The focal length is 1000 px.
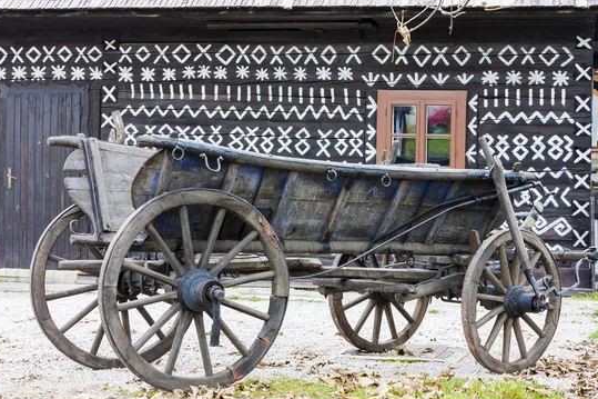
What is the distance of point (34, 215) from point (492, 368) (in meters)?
8.45

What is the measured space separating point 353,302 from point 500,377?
149cm

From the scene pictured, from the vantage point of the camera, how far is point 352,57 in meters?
12.4

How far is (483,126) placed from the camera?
12157 mm

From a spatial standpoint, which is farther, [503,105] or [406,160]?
[503,105]

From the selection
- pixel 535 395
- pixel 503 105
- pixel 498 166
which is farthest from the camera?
pixel 503 105

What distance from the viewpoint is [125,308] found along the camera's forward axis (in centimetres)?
521

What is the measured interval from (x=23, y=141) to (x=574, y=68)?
7.03m

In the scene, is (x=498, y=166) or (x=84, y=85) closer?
(x=498, y=166)

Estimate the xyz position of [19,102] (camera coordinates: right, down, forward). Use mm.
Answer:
(-3661, -1264, 13114)

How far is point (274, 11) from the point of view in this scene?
11.9m

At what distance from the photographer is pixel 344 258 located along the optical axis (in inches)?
282

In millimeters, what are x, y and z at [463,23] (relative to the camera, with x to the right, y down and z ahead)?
(1992, -2127, 12148)

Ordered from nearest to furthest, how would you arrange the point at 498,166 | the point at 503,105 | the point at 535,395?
1. the point at 535,395
2. the point at 498,166
3. the point at 503,105

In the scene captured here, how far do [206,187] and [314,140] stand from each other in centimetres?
714

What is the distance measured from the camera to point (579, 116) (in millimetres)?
11976

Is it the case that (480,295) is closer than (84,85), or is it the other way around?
(480,295)

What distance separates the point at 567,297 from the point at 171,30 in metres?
5.94

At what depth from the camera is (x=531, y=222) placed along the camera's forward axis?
683 cm

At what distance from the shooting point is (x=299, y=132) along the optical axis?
12.6 meters

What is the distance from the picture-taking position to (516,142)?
12.1 m

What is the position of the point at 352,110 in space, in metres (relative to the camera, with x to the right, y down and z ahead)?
(0.66, -1.10, 12.42)

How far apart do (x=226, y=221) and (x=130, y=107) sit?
24.8 feet
